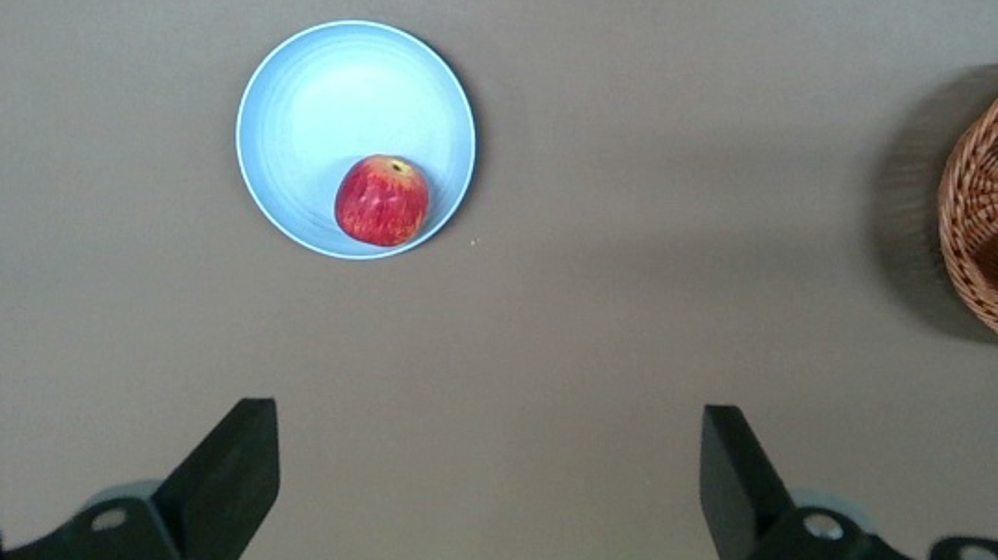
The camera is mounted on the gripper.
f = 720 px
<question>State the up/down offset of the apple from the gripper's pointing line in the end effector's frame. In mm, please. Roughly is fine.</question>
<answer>up 1</answer>
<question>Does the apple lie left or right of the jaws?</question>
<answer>left</answer>
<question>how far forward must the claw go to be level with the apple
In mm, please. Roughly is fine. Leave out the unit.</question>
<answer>397</answer>
